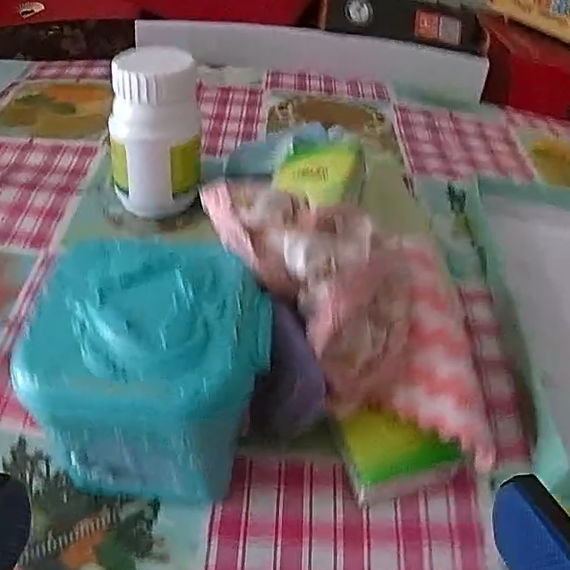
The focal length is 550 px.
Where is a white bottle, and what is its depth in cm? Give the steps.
Location: (156, 131)
Edges: (108, 134), (202, 131)
Size in the image = √((202 − 108)² + (134 − 131)²) = 94 px
True size ≈ 5.7 cm
Depth = focal length × true size ÷ size in the image = 550 × 5.7 ÷ 94 = 33.4 cm
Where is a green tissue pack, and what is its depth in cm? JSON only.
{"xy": [391, 454], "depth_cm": 22.0}
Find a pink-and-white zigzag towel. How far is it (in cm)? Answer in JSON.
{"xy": [427, 369], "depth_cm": 21.8}
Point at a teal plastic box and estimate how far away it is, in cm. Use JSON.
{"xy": [144, 369], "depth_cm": 16.5}
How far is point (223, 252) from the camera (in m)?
0.202
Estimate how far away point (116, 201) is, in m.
0.362
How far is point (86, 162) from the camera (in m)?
0.390
